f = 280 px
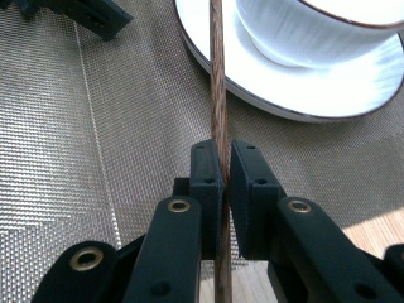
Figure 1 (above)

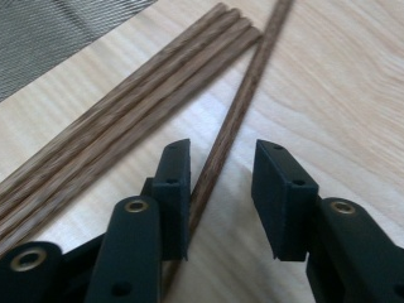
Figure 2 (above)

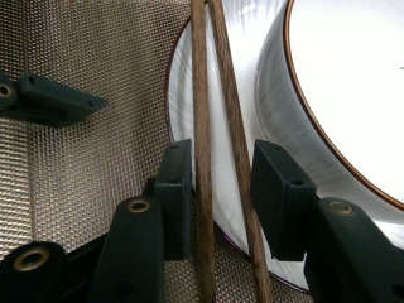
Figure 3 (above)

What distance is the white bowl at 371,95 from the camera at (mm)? 136mm, roughly.
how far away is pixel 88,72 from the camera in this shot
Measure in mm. About 152mm from the camera.
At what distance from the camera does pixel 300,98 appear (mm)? It's about 92mm away.
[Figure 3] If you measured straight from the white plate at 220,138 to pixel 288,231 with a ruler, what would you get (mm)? About 67mm, straight-line.
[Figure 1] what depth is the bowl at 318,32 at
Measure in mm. It's roughly 149mm from the lens.
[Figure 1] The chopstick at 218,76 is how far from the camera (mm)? 114mm.
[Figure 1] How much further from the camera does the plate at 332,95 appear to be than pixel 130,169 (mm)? 49mm behind.
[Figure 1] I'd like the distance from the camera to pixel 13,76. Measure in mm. Its depth is about 167mm.
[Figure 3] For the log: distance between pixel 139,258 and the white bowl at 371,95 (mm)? approx 135mm
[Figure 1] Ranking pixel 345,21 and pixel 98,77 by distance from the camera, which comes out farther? Pixel 98,77.
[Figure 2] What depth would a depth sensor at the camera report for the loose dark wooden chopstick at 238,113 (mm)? Roughly 124mm.
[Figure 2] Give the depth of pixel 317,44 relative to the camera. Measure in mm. 141mm or so.
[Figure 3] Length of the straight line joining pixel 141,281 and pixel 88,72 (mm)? That's roughly 135mm.
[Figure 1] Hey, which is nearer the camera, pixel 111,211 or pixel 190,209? I'd say pixel 190,209.
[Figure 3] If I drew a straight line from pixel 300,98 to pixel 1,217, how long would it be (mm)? Around 134mm.
